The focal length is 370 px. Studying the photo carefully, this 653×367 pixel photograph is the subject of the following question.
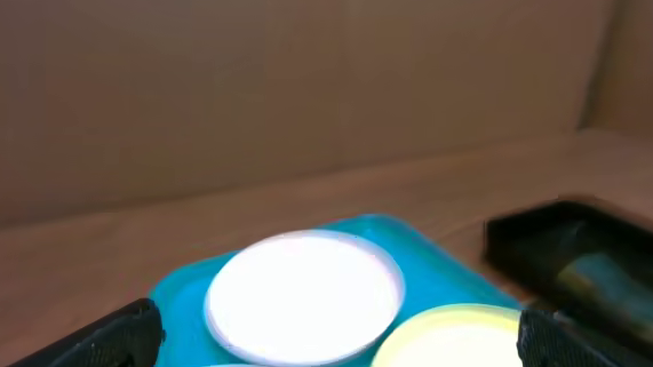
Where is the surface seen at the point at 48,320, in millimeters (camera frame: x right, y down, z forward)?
(-266, 131, 360)

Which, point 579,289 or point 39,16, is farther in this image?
point 39,16

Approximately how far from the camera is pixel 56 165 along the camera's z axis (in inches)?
20.59

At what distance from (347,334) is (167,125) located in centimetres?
40.6

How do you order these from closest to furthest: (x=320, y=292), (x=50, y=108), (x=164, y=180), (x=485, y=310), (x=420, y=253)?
(x=485, y=310)
(x=320, y=292)
(x=420, y=253)
(x=50, y=108)
(x=164, y=180)

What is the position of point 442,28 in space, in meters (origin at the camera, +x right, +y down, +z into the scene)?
(0.211, -0.283, 0.670)

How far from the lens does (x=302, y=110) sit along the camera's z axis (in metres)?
0.628

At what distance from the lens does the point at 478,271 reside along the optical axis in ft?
1.355

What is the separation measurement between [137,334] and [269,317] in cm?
27.9

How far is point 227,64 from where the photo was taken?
552 millimetres

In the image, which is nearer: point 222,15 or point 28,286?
point 28,286

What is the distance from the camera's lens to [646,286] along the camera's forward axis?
1.228 feet

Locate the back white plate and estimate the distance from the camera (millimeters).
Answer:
(304, 295), 376 millimeters

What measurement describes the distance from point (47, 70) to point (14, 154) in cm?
12.3

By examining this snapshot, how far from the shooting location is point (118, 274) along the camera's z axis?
1.387 feet

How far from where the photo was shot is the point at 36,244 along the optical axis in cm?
48.8

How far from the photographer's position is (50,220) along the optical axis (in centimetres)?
54.4

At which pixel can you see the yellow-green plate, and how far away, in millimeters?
[459,346], 309 millimeters

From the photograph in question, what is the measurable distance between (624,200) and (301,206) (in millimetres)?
512
